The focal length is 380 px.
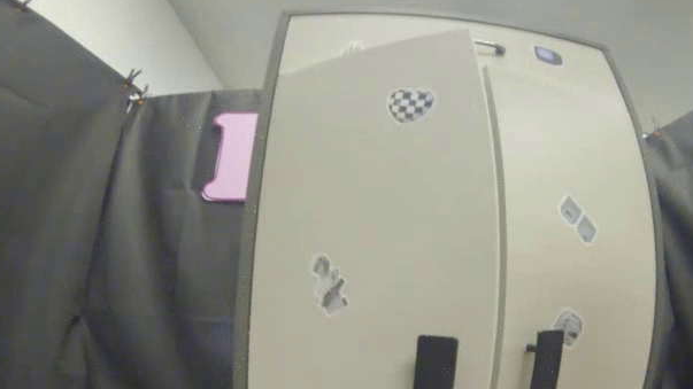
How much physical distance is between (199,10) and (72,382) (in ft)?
8.14

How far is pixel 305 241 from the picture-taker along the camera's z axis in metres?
0.37

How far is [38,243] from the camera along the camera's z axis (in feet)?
2.42

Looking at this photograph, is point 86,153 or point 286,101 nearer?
point 286,101

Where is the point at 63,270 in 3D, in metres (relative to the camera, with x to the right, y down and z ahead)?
(-0.811, 0.208, 0.803)

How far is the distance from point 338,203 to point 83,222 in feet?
3.22

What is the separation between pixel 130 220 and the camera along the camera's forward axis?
0.98m

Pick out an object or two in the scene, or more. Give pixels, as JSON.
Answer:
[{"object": "tall grey shoe cabinet", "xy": [575, 183]}]

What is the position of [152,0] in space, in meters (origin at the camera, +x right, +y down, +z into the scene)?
(-1.135, -1.442, 1.738)

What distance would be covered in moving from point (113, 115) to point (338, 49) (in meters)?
1.06

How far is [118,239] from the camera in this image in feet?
3.12

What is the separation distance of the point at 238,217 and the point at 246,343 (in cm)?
69.4

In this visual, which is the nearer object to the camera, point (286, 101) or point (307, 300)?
point (307, 300)

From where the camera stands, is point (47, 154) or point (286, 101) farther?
point (47, 154)

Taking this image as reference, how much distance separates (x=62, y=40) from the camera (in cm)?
85.6

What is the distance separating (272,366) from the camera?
1.110 ft

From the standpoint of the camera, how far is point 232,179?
3.480ft

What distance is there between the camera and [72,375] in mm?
695
